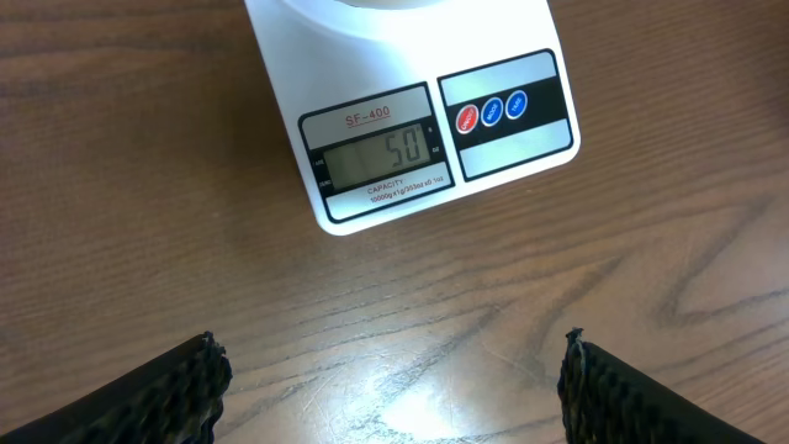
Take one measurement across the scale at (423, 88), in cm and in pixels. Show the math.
Actual span ≈ 15.0 cm
Edges: (284, 121), (556, 36)
Apparent span = sqrt((556 - 284)^2 + (121 - 36)^2) = 285 px
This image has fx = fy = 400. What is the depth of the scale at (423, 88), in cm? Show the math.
Depth = focal length * actual span / apparent span = 400 * 15.0 / 285 = 21.1 cm
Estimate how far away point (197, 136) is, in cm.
20.4
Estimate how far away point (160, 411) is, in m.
0.073
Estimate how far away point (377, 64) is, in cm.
19.7
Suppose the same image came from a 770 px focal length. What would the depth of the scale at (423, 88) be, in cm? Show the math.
Depth = focal length * actual span / apparent span = 770 * 15.0 / 285 = 40.5 cm
